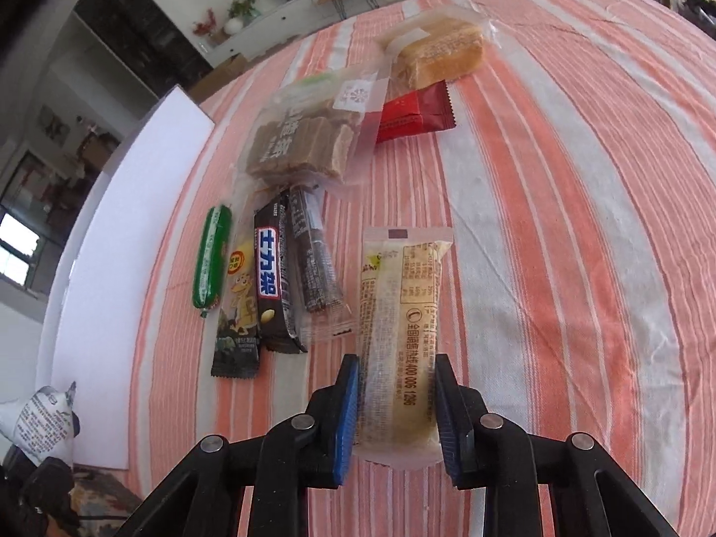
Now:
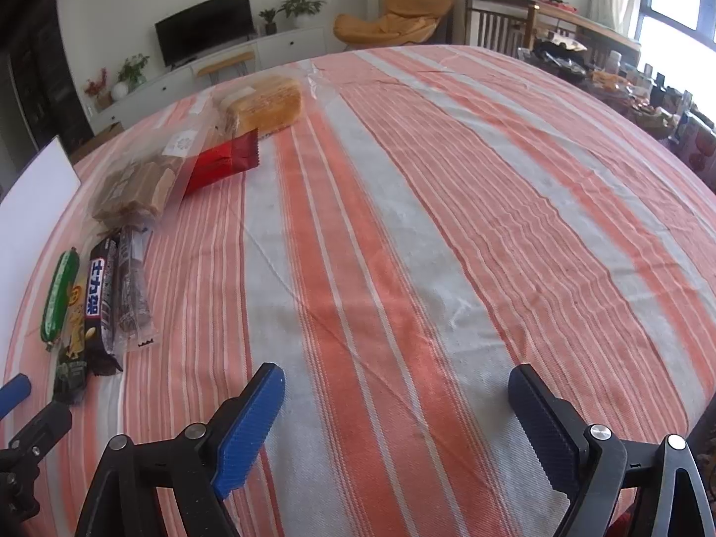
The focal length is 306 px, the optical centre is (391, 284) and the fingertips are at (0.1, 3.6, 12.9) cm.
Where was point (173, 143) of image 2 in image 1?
[345, 94]
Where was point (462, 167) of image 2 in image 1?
[667, 166]
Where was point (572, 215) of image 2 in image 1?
out of view
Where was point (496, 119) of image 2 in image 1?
[686, 102]
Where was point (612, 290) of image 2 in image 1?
out of view
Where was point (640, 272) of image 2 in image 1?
out of view
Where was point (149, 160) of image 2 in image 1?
[317, 114]
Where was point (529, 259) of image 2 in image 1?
out of view
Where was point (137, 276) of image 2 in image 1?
[322, 251]
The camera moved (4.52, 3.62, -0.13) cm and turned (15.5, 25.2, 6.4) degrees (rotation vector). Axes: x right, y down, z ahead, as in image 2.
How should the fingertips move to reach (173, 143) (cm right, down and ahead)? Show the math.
Match in image 1: (345, 94)
Lens distortion: too large to triangulate
Estimated depth ≈ 16.6 cm
Right of the camera ≈ -16.2 cm
Down from the camera ≈ -10.5 cm
Offset = (right, down, depth) − fingertips = (-16.2, -10.5, 16.6) − (0.1, 3.6, 12.9) = (-16.3, -14.1, 3.7) cm
Between the fingers? no
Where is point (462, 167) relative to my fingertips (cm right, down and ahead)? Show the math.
Match in image 1: (667, 166)
Lens distortion: too large to triangulate
Estimated depth ≈ 19.9 cm
Right of the camera ≈ 4.9 cm
Down from the camera ≈ -8.2 cm
Offset = (right, down, depth) − fingertips = (4.9, -8.2, 19.9) − (0.1, 3.6, 12.9) = (4.8, -11.8, 7.0) cm
Between the fingers? no
